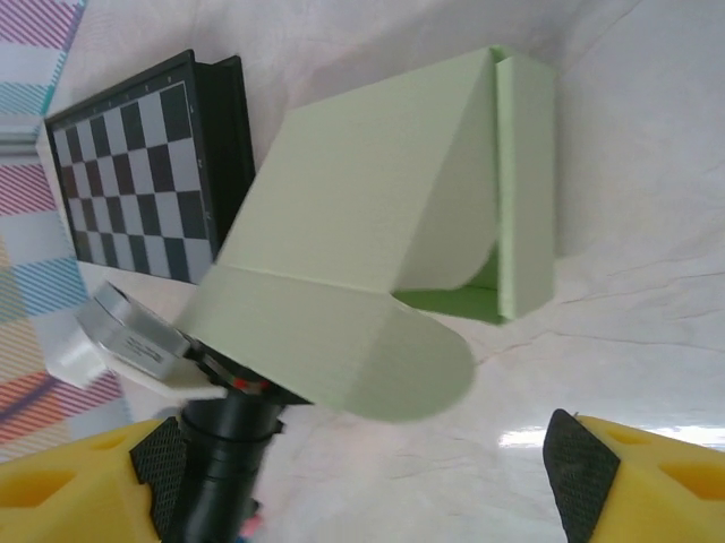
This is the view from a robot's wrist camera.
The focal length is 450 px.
[request] How far does the camera sit from the spot at (153,519) in inches? Leave out the unit.
[reply] 3.2
[request] Calculate the distance from the spot at (43,197) to the spot at (549,393). Measure in inches. Leave out the unit.
[reply] 33.9
[request] how much behind the spot at (350,233) is the spot at (389,28)
Measure in inches. Leave out the unit.
[reply] 3.2
[request] What depth does the camera see the spot at (43,197) at in inches? Leave out the unit.
[reply] 30.2
[request] the camera and the spot at (549,393) less than 5 inches apart? (Y/N)
[reply] N.
[request] Give me the range from the camera to the spot at (257,416). Measure in inches. Leave out the unit.
[reply] 9.9
[request] How far away from the viewer does the spot at (320,135) sit in inches? Leave out the unit.
[reply] 8.8
[request] I'd like to know the distance between the spot at (320,135) and the spot at (153,519). Measure in inches. Leave out the unit.
[reply] 7.3
